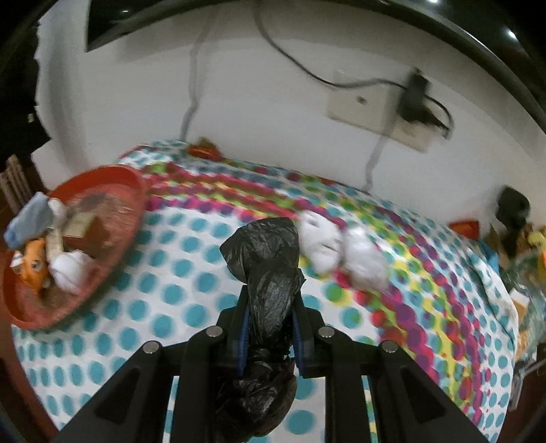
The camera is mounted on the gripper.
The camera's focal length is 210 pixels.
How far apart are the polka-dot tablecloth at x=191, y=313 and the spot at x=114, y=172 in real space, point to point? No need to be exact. 0.31 m
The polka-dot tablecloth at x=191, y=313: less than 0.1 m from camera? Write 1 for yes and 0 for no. 0
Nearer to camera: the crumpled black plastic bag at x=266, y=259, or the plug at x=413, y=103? The crumpled black plastic bag
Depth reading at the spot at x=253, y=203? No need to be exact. 0.30 m
